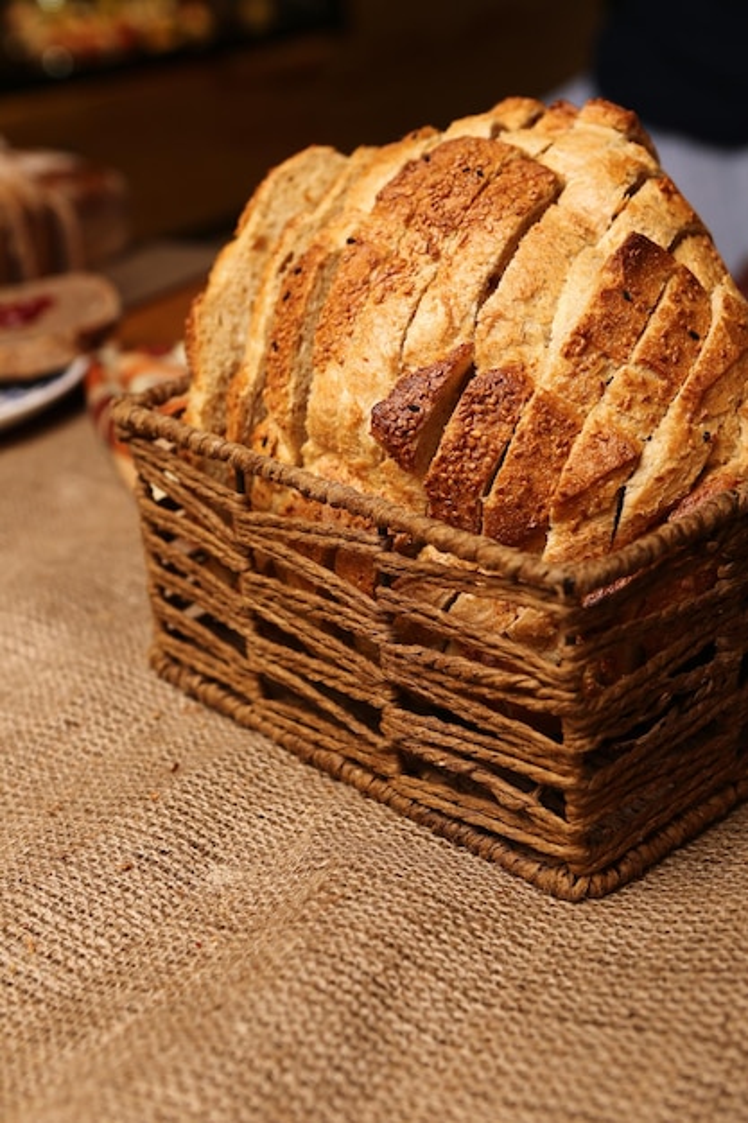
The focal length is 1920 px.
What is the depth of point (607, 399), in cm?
60.0
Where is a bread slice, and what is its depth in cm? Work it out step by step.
Position in the image: (388, 305)
Edges: (323, 474), (456, 137)
Span in the image = √((456 - 323)² + (474 - 137)²) = 362 px
Real span ≈ 12.0 cm
Depth = focal length · real span / span in the image = 1920 · 12.0 / 362 = 63.6 cm
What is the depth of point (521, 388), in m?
0.604
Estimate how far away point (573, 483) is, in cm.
58.9
